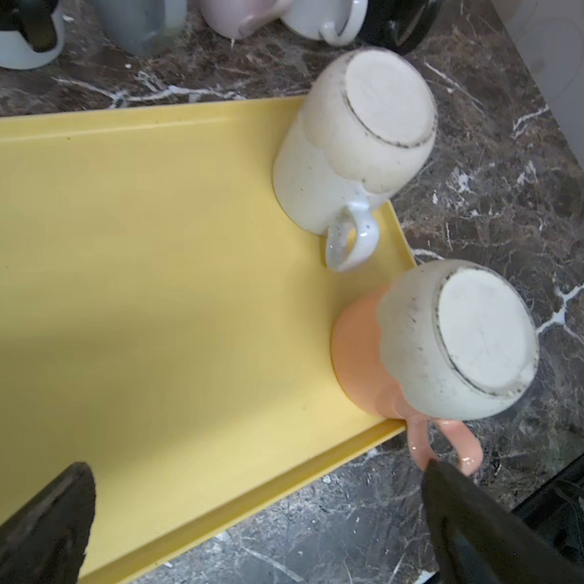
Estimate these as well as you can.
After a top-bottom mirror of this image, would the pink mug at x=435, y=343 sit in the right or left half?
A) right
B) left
A) right
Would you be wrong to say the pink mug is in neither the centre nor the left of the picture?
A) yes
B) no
B) no
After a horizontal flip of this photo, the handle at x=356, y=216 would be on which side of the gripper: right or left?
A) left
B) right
A) left
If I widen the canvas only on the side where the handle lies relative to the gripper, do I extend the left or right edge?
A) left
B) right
B) right
